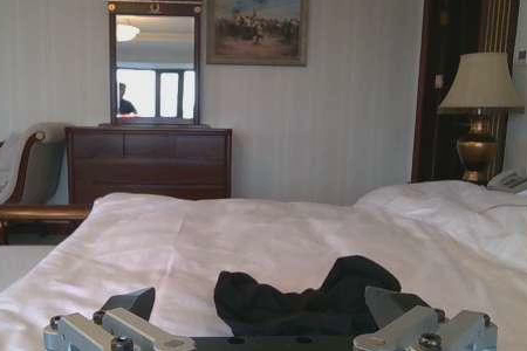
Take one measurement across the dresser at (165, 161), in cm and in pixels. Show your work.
Real size: about 114.1 cm
Opposite edges: (67, 165), (229, 160)
Apparent size = sqrt((229 - 67)^2 + (165 - 160)^2) = 162 px
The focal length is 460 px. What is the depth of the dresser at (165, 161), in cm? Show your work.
Distance from the camera = focal length * real size / apparent size = 460 * 114.1 / 162 = 324.0 cm
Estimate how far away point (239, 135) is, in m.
3.770
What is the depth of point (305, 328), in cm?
56.7
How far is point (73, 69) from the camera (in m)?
3.593
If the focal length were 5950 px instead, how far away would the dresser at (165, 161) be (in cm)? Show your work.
Distance from the camera = focal length * real size / apparent size = 5950 * 114.1 / 162 = 4190.7 cm
